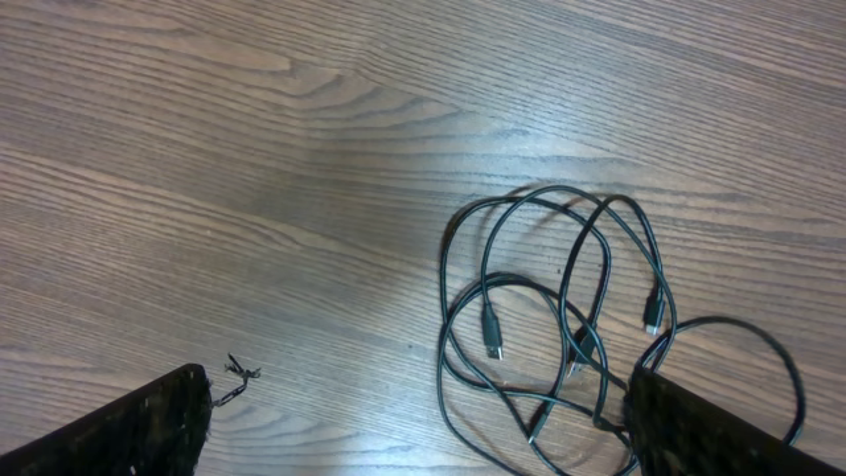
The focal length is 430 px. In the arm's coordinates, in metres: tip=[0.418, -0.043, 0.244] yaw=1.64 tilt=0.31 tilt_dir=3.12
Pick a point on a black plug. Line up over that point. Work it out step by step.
Black plug: at (492, 336)
Going straight down, the gripper lands at: (414, 235)
Error right in the picture ≈ 0.065 m
Error up in the picture ≈ -0.084 m
Picture right, in the arm's axes = (cos(yaw), sin(yaw)) = (cos(1.64), sin(1.64)) = (-0.069, 0.998)
Picture up, in the arm's axes = (-sin(yaw), cos(yaw)) = (-0.998, -0.069)
Move = error right × picture right + error up × picture up = 0.065 × (-0.069, 0.998) + (-0.084) × (-0.998, -0.069) = (0.079, 0.071) m
Goal = tip + move = (0.418, -0.043) + (0.079, 0.071) = (0.497, 0.028) m
Distance to move = √(0.079² + 0.071²) = 0.106 m
Lined up before the move (within 0.02 m)? 0.106 ≥ 0.02, so no
